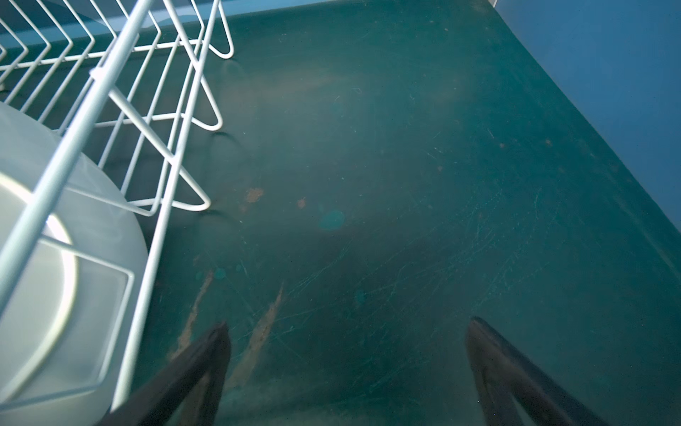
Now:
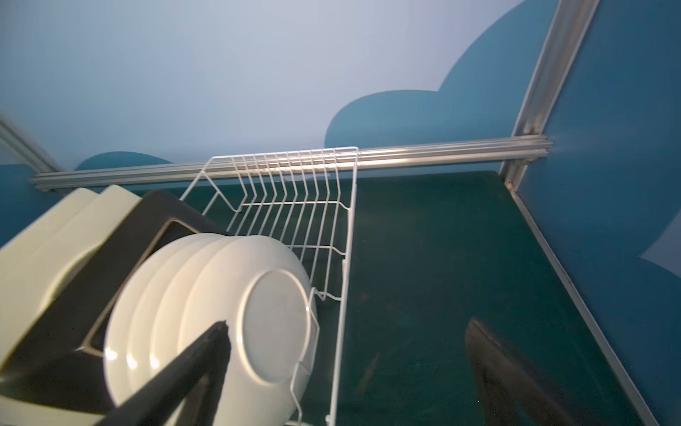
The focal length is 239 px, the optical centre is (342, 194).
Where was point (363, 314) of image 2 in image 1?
[250, 226]
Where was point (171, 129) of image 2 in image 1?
out of view
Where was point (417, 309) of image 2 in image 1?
[355, 196]
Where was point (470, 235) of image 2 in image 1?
[437, 66]
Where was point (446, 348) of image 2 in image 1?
[409, 253]
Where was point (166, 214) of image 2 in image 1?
out of view
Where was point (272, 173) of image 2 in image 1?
out of view
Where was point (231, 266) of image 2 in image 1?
out of view
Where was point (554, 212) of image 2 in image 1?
[562, 11]
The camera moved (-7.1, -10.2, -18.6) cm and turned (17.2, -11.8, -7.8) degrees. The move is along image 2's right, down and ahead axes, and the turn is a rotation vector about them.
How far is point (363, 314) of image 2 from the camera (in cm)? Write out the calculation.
In image 1: (250, 226)
Lens distortion: small, but non-square pixels can throw off triangulation
Depth ≈ 36.5 cm
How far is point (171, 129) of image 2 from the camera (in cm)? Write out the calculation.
In image 1: out of view, so can't triangulate
Depth ≈ 57.4 cm
